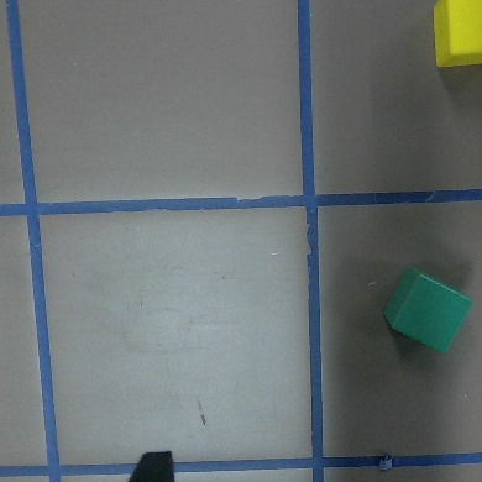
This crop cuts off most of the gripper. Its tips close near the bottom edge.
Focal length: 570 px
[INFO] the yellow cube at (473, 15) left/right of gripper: Right.
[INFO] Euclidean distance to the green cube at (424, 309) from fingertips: 30.4 centimeters.
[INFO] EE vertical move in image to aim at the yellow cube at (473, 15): Up.
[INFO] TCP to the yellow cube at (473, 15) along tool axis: 29.2 centimeters.
